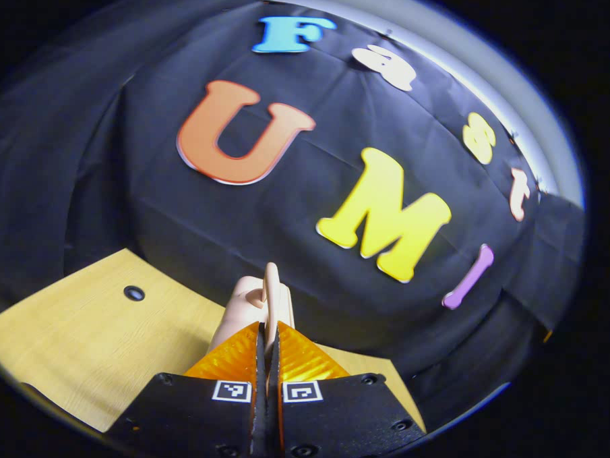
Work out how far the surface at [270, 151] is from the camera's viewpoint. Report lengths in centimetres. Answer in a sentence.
Relative to the camera, the surface at [270, 151] sits at a depth of 46.9 cm.

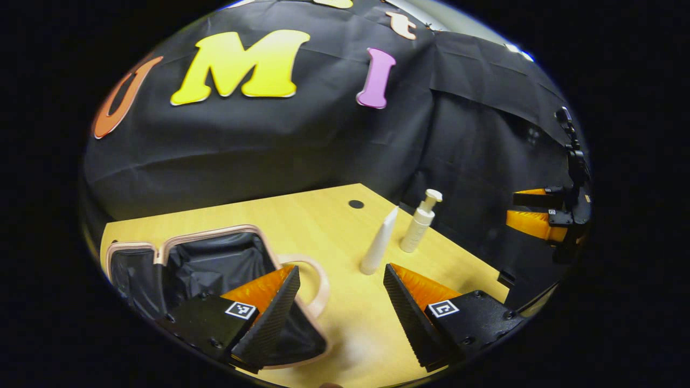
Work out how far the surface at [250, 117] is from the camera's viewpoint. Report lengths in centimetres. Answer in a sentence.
Relative to the camera, the surface at [250, 117] sits at a depth of 35.9 cm.

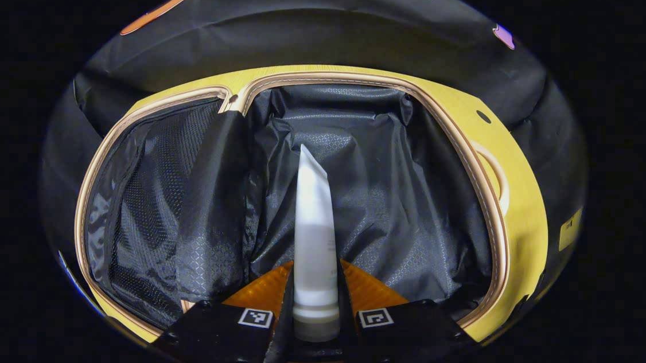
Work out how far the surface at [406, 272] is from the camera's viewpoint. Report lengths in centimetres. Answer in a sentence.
Relative to the camera, the surface at [406, 272] sits at a depth of 14.4 cm.

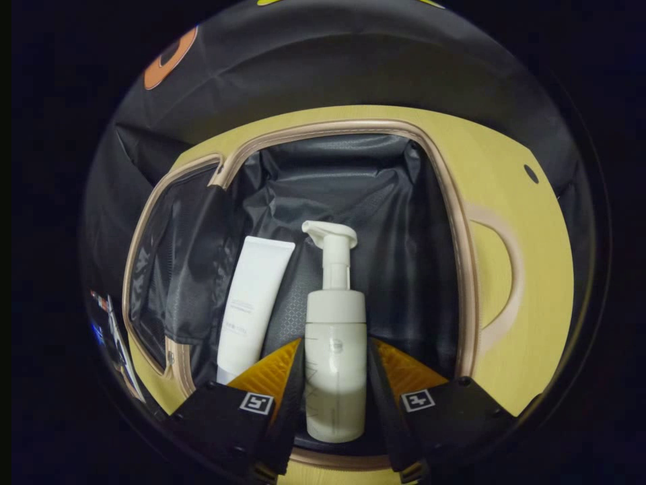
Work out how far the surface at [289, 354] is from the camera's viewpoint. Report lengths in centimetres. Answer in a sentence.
Relative to the camera, the surface at [289, 354] sits at a depth of 11.1 cm.

